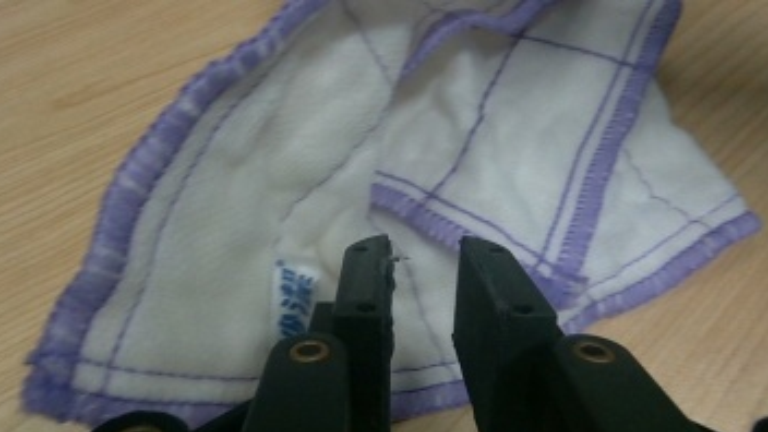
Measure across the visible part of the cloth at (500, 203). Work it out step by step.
Real size ~ 20.7 cm
Edges: (102, 217), (741, 196)
Size in pixels = sqrt((741 - 102)**2 + (217 - 196)**2) = 639 px
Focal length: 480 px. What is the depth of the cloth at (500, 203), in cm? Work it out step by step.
Distance from the camera = focal length * real size / size in pixels = 480 * 20.7 / 639 = 15.5 cm
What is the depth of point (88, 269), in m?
0.136
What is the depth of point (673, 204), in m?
0.156
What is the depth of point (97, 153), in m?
0.158
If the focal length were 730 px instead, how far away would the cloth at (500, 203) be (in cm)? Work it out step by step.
Distance from the camera = focal length * real size / size in pixels = 730 * 20.7 / 639 = 23.6 cm
